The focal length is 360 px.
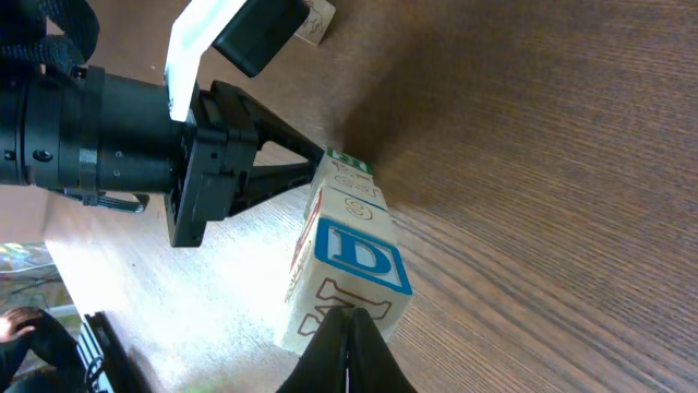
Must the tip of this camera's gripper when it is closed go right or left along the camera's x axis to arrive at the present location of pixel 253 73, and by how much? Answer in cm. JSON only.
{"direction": "left", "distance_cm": 4.1}

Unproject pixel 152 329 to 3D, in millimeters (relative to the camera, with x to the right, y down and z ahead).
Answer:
(-229, 158, 414)

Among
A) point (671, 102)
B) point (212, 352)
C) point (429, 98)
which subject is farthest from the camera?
point (212, 352)

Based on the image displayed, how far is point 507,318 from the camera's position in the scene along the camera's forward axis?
0.587 feet

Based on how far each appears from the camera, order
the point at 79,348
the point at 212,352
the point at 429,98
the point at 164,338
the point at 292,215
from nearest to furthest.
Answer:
1. the point at 429,98
2. the point at 292,215
3. the point at 212,352
4. the point at 164,338
5. the point at 79,348

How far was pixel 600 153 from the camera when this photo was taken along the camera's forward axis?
0.520ft

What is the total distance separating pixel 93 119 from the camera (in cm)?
14.9

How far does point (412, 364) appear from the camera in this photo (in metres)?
0.21

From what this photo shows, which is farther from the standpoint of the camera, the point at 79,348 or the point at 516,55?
the point at 79,348

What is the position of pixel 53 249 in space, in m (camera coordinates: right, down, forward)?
(-0.564, 0.104, 0.676)

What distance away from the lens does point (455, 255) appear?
0.20 m

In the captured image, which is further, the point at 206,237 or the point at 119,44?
the point at 119,44

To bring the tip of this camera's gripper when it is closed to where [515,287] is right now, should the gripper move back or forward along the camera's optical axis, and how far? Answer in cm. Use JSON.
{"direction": "forward", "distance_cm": 8.3}

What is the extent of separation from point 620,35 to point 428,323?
0.17 meters

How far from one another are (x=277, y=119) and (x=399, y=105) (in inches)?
3.01

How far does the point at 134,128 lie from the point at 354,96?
13.9 centimetres

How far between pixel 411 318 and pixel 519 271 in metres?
0.07

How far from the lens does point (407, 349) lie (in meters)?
0.21

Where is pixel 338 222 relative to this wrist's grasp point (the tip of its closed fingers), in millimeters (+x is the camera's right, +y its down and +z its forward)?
(-2, -26, 28)

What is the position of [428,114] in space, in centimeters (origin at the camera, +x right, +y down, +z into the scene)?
(4.9, -4.9, 21.1)

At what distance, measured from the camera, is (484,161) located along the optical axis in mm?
190

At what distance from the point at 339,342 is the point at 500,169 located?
145mm

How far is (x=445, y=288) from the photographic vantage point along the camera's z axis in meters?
0.20

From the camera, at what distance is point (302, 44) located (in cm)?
28.0

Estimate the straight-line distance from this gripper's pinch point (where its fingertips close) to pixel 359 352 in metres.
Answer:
0.03

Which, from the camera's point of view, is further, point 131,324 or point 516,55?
point 131,324

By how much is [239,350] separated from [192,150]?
0.23 meters
